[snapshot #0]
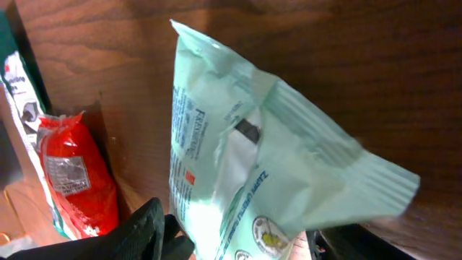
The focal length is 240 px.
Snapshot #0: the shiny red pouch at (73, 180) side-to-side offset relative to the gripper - left 12.2 cm
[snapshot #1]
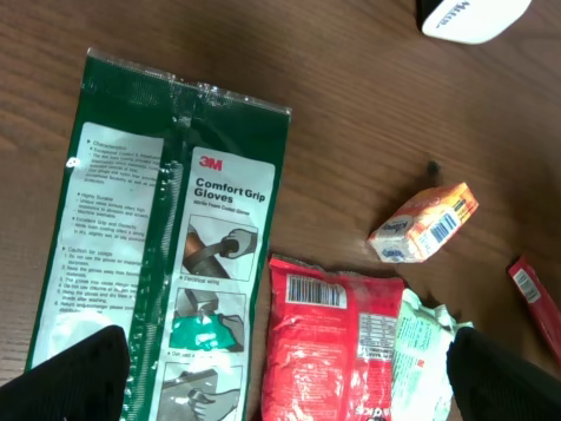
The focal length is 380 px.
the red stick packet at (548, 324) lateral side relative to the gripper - right
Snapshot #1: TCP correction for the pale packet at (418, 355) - right 10.4 cm, down 15.6 cm
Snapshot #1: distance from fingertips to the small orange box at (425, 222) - 21.0 cm
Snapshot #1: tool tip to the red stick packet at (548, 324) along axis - 21.5 cm
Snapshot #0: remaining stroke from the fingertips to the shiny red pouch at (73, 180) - 7.6 cm
